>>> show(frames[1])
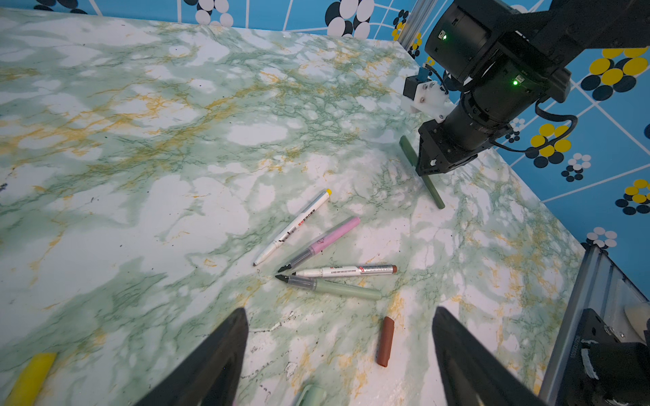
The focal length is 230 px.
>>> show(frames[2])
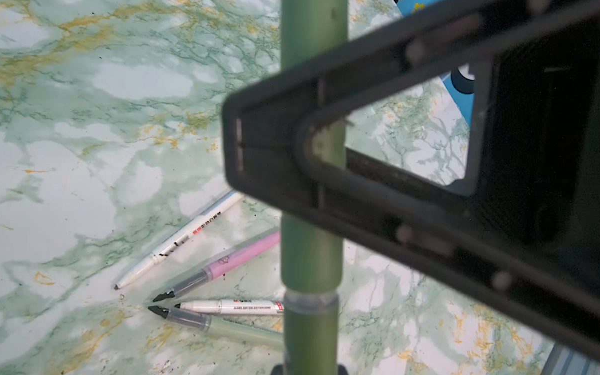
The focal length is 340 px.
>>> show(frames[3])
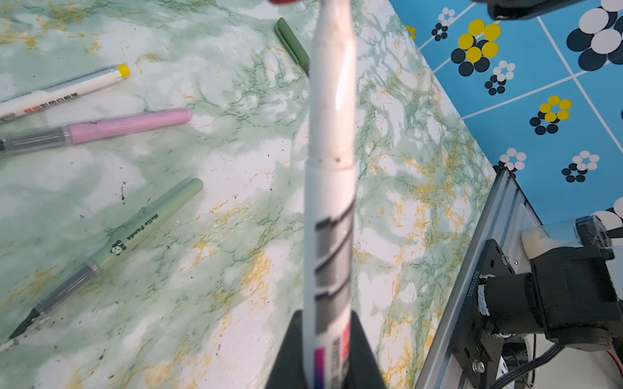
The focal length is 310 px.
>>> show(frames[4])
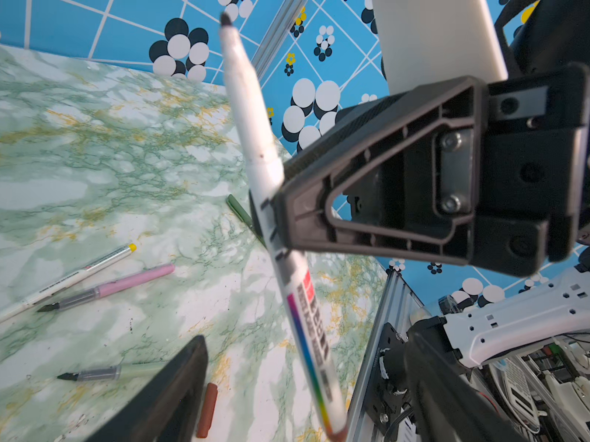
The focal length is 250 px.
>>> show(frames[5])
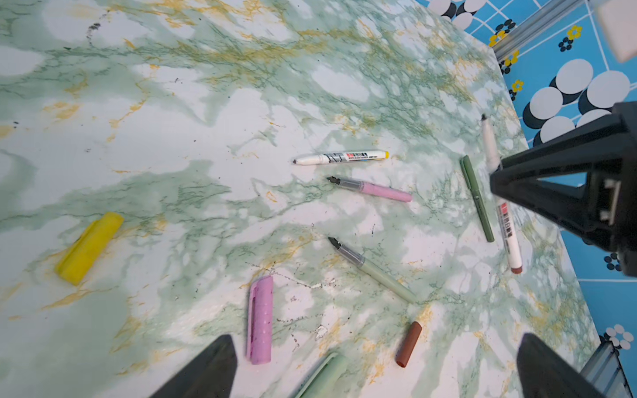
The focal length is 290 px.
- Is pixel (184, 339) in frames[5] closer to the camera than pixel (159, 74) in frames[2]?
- yep
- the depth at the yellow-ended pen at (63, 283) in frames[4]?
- 256 mm
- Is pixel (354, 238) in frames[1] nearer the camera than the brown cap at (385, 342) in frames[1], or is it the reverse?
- the brown cap at (385, 342) in frames[1]
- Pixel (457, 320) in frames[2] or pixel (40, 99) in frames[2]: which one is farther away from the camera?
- pixel (457, 320) in frames[2]
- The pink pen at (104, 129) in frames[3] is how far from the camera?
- 205 mm
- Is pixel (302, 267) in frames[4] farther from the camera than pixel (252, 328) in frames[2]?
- nope
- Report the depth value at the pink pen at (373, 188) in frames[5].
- 332 mm
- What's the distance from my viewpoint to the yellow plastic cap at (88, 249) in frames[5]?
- 205 mm
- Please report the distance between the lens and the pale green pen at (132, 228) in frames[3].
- 202 mm
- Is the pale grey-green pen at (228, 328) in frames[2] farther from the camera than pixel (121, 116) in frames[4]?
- nope
